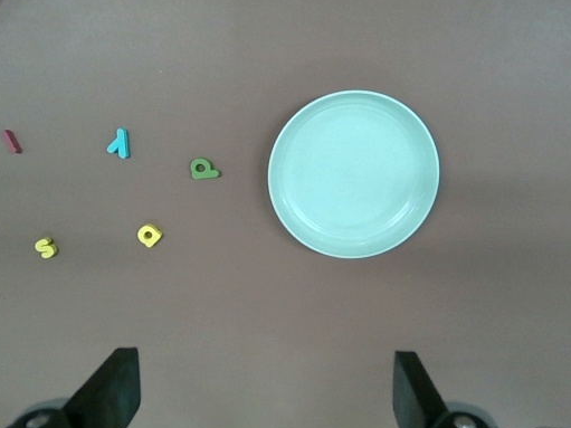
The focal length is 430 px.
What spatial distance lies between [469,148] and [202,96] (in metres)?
0.322

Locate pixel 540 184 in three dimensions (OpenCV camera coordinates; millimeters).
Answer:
(312, -36, 516)

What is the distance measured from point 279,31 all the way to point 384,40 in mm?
118

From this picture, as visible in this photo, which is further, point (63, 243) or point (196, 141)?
point (63, 243)

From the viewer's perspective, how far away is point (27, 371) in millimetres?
619

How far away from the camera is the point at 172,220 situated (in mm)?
548

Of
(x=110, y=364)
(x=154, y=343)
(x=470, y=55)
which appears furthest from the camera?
(x=154, y=343)

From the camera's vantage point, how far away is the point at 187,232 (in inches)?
21.73

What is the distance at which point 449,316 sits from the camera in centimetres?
57.1

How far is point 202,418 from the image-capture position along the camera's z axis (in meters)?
0.632

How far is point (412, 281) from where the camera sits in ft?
1.833

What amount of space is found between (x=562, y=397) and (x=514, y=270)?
21.4 cm

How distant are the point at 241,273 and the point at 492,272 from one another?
1.061ft

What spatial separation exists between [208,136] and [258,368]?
0.323 m

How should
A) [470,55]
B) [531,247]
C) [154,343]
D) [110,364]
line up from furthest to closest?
[154,343] > [531,247] > [470,55] > [110,364]

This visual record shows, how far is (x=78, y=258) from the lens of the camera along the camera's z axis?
56.7 cm

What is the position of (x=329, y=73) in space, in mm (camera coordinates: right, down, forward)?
(50, -161, 489)

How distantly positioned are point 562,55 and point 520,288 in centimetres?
29.0

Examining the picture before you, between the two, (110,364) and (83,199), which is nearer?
(110,364)

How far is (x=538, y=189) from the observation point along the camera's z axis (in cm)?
51.7

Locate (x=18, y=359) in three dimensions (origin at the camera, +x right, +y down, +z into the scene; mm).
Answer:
(-371, 202, 613)

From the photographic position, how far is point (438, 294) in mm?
562

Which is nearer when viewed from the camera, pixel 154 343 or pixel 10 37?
pixel 10 37
